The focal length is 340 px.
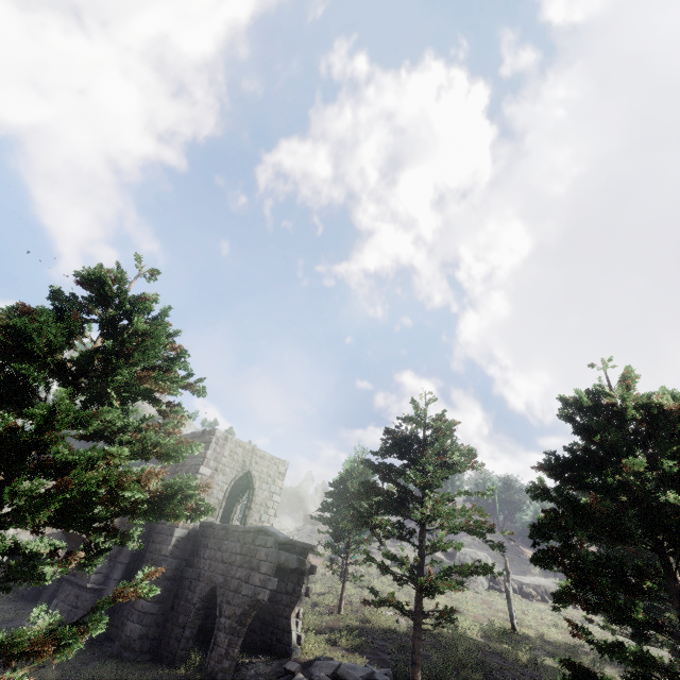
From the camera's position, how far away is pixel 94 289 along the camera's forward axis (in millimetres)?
6785

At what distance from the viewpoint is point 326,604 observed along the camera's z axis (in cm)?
2223

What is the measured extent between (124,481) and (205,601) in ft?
44.3

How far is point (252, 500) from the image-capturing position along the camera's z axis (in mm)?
19875

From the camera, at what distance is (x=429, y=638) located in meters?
18.8

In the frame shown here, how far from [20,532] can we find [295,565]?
446 inches

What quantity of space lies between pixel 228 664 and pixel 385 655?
7656 mm

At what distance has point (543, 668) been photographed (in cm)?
1719

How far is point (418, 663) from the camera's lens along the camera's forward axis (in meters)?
12.1

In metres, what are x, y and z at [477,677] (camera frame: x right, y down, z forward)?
(5.75, 14.10, 14.21)

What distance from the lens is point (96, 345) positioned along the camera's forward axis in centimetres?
700

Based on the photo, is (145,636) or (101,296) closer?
(101,296)

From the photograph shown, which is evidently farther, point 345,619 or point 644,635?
point 345,619

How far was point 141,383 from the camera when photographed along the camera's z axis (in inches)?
240

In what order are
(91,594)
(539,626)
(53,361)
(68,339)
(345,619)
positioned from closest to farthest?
(53,361) < (68,339) < (91,594) < (345,619) < (539,626)

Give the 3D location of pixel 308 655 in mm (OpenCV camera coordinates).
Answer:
(-1330, 13363, 14422)

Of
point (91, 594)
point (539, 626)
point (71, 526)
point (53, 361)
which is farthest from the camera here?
point (539, 626)

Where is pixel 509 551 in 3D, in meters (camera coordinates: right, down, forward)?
(29.73, 37.19, 59.66)

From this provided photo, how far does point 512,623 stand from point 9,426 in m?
31.3

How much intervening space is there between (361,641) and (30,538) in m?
15.5

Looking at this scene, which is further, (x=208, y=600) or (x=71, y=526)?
(x=208, y=600)

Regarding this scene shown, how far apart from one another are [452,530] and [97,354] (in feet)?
45.4

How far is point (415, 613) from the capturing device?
1295cm
